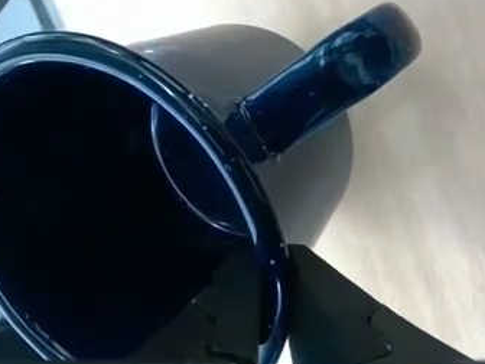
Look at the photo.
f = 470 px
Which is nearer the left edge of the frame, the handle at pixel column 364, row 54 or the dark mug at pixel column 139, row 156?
The dark mug
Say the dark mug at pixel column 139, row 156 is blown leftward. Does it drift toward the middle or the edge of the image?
The edge
